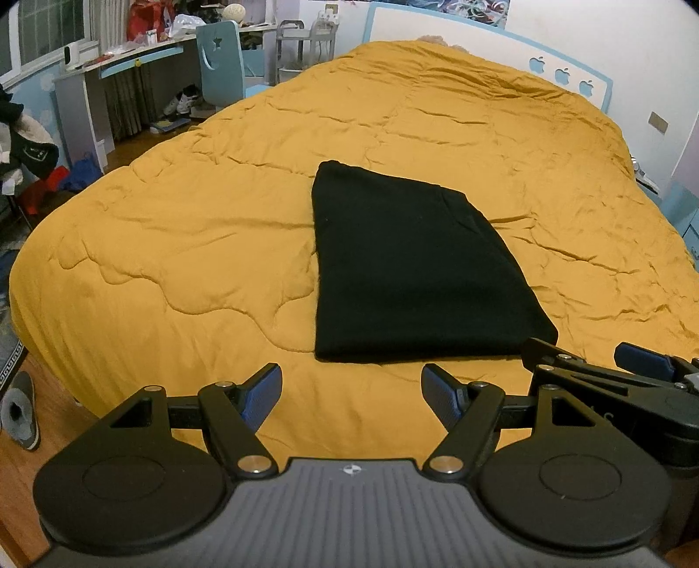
Question: Is pixel 444,219 at less than 20 centimetres from the camera?
Answer: nope

Question: Pixel 88,281 is how far from the camera? Tell me briefly.
Answer: The distance between the lens and pixel 88,281 is 29.7 centimetres.

Question: In this picture, how far from the camera is pixel 606,161? Tell me briefly.
Answer: The camera's distance to pixel 606,161 comes out to 106.1 centimetres.

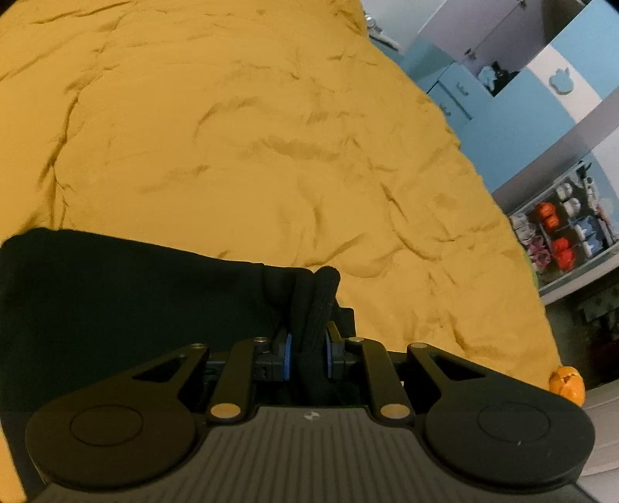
Question: Is pixel 76,331 at less than 26 centimetres from the camera?
Answer: yep

Question: Pixel 145,147 is how far from the camera? Tell me briefly.
Answer: The distance between the lens and pixel 145,147 is 22.7 centimetres.

Question: In this picture, how far from the camera is pixel 532,194? Tell me briefly.
Answer: The camera's distance to pixel 532,194 comes out to 140.5 centimetres.

